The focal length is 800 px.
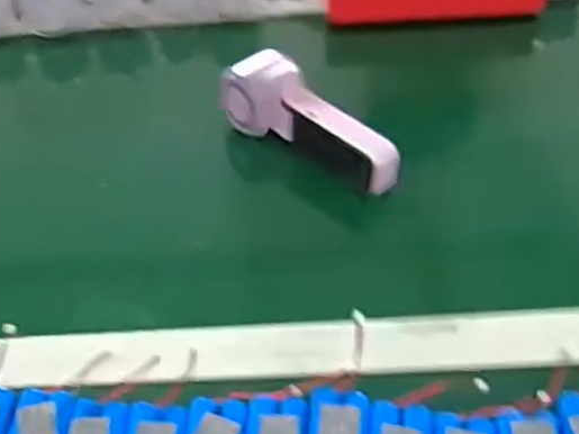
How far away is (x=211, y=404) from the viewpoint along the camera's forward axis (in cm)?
48.5

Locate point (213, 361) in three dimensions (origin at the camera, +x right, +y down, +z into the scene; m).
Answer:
(-0.051, 0.095, 0.512)

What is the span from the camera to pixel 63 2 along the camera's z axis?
83.4 centimetres

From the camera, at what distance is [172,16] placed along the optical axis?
84.4 cm

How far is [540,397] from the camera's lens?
48.2 centimetres

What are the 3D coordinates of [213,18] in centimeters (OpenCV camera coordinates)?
(-8.0, -20.0, 82.4)

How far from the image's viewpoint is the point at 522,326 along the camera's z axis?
51.2 cm

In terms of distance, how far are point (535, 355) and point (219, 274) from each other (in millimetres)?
613

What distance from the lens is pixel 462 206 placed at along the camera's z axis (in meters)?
1.293

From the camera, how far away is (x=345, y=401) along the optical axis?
482 mm

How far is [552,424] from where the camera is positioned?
18.47 inches

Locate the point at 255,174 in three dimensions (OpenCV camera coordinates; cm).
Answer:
(-3.2, -3.6, 72.0)

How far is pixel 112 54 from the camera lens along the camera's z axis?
901mm

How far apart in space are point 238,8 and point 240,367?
0.447m
